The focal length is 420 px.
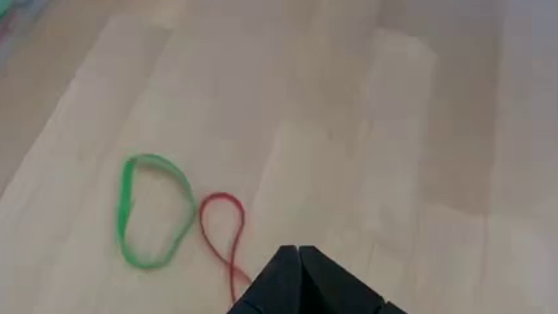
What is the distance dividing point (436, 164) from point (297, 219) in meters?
0.101

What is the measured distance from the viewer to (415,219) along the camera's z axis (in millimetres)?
260

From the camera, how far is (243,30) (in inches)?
12.34

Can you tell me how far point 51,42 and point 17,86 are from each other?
41 mm

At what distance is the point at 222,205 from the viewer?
0.246m

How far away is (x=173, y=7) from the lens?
315 millimetres

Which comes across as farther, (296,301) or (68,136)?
(68,136)

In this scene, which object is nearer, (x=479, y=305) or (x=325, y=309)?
(x=325, y=309)

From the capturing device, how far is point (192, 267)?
0.226 meters

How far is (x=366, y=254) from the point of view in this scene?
0.245 m

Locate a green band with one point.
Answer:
(151, 210)

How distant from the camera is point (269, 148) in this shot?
0.269 meters

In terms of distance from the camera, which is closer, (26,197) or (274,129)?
(26,197)

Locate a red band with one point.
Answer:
(223, 234)

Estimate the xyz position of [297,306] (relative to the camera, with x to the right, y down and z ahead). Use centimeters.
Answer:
(0.3, 2.6, 7.0)

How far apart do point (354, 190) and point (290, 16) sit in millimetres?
145

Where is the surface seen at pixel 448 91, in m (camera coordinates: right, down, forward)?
(0.119, -0.045, 0.311)

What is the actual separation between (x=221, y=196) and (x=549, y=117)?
238mm

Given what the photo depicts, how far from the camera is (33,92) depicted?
26.5 cm
